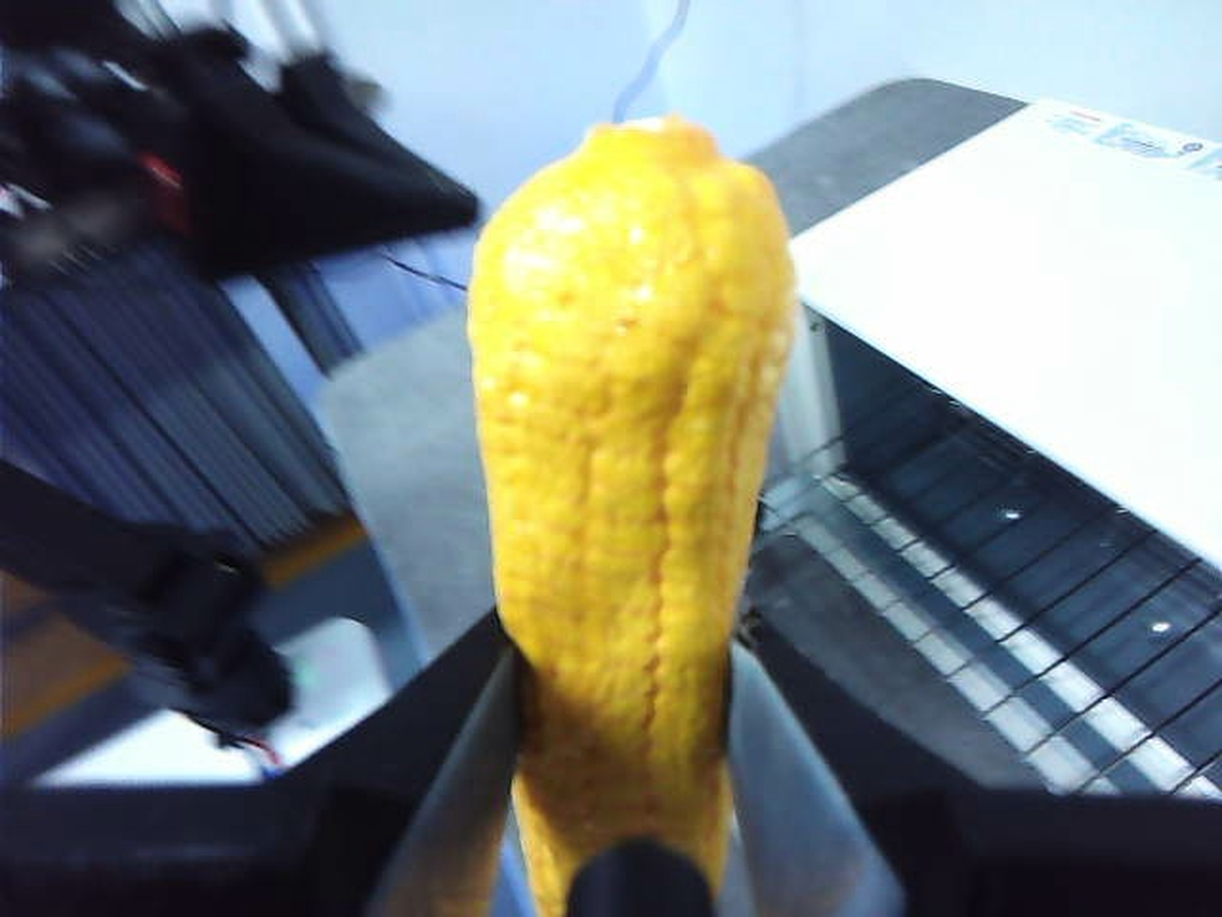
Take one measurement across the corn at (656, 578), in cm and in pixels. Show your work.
True span ≈ 7.8 cm
Edge pixels: (614, 127), (683, 852)
Span in the image = sqrt((683 - 614)^2 + (852 - 127)^2) = 728 px
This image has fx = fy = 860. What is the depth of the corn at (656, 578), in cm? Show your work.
Distance from the camera = focal length * true span / span in the image = 860 * 7.8 / 728 = 9.2 cm
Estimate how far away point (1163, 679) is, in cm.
44.0
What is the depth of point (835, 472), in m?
0.549
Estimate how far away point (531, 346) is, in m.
0.091
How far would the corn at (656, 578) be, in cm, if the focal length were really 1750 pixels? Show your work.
Distance from the camera = focal length * true span / span in the image = 1750 * 7.8 / 728 = 18.8 cm
